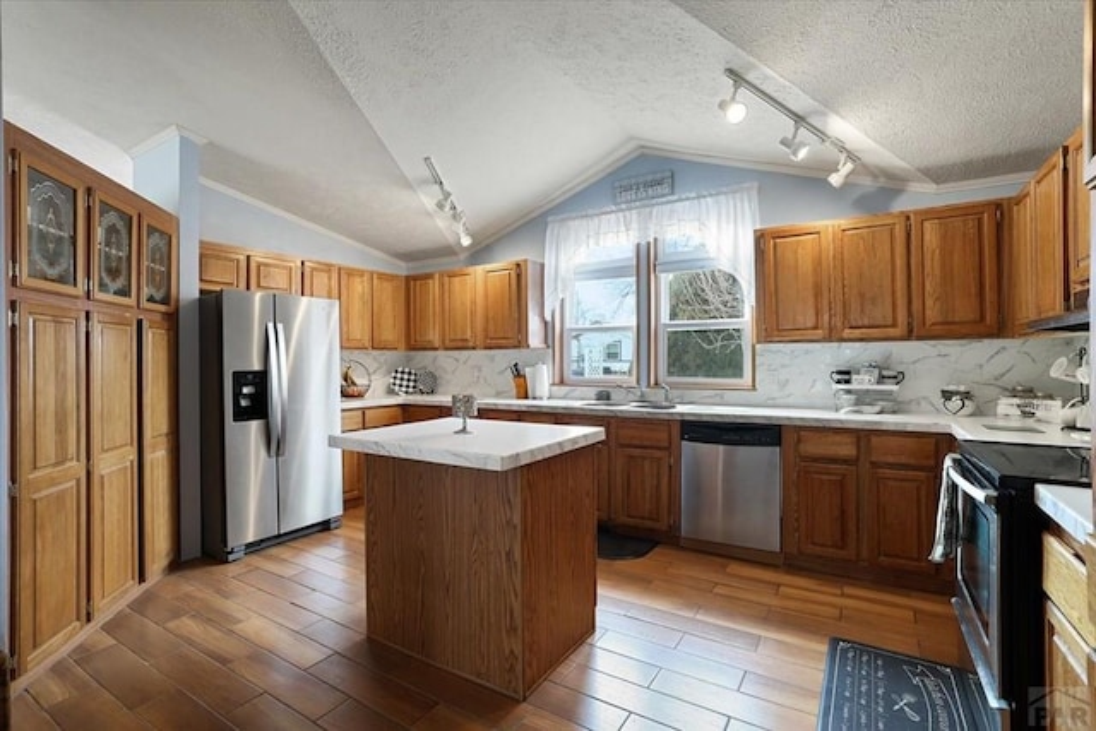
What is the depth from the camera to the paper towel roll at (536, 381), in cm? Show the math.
Opposite edges: (537, 363), (541, 400)
Real span across the view ≈ 32.3 cm
Apparent span = sqrt((541 - 537)^2 + (400 - 363)^2) = 37 px
Focal length ≈ 510 px
Distance from the camera = focal length * real span / apparent span = 510 * 32.3 / 37 = 445.2 cm
